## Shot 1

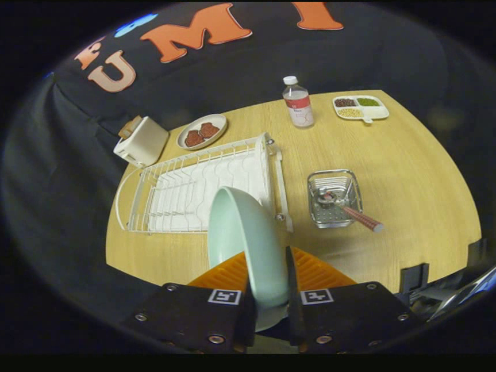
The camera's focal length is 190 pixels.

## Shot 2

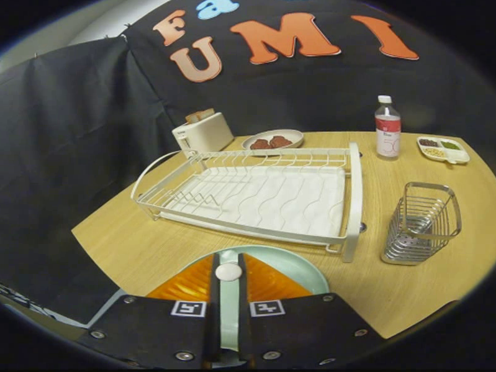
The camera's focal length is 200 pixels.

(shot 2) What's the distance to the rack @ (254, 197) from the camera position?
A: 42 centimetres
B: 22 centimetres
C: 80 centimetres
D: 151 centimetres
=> A: 42 centimetres
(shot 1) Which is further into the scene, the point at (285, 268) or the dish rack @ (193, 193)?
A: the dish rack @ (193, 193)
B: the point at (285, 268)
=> A: the dish rack @ (193, 193)
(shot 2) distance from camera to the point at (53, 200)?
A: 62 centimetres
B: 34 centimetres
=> A: 62 centimetres
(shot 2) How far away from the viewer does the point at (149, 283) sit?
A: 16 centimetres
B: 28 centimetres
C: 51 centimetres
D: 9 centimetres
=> B: 28 centimetres
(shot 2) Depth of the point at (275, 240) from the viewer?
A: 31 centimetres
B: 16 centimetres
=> A: 31 centimetres
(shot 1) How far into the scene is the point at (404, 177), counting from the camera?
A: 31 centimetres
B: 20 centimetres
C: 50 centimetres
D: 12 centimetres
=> A: 31 centimetres
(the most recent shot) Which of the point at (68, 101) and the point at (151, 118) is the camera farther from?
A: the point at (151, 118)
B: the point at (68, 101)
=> A: the point at (151, 118)
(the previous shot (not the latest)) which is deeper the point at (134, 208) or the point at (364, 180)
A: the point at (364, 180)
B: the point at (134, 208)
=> B: the point at (134, 208)
